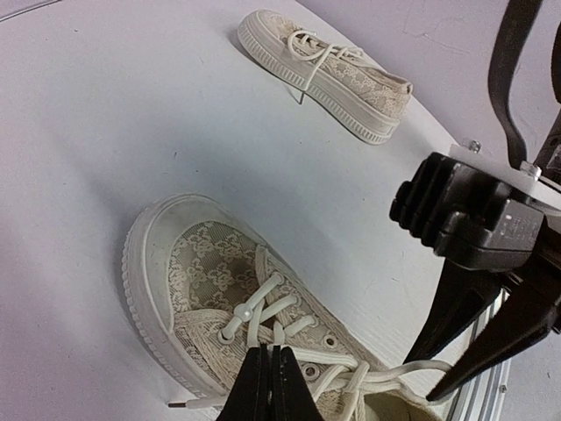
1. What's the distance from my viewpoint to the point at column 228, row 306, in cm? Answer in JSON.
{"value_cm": 16.6}
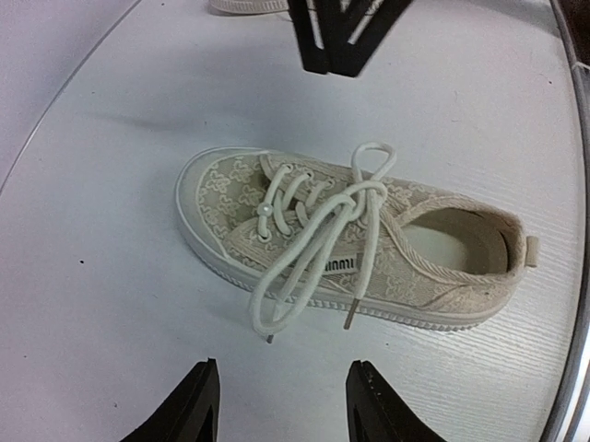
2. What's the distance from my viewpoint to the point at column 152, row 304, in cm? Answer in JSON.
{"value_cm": 24.1}
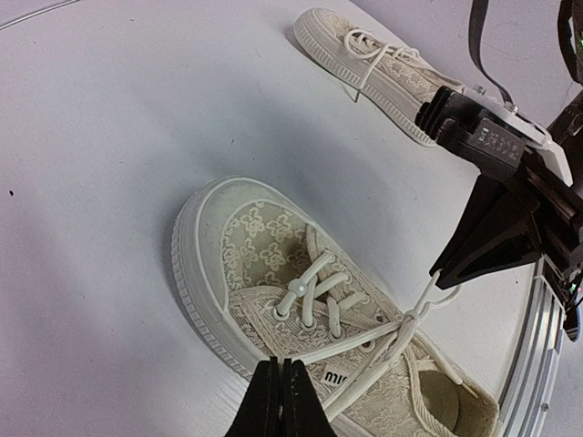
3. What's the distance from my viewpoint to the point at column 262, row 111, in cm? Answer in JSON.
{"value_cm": 29.3}
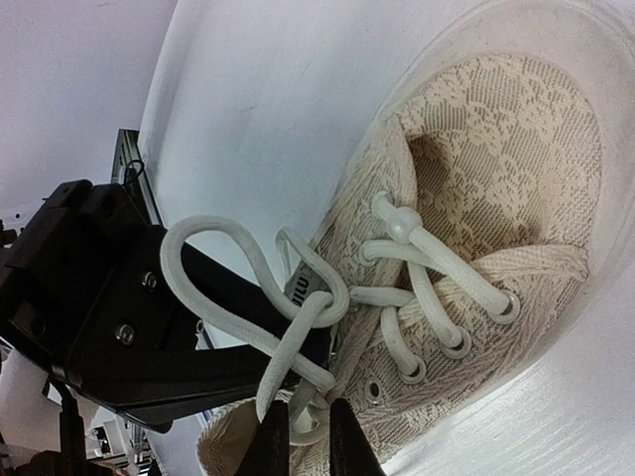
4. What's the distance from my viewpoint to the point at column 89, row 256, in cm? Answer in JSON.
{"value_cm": 10.3}
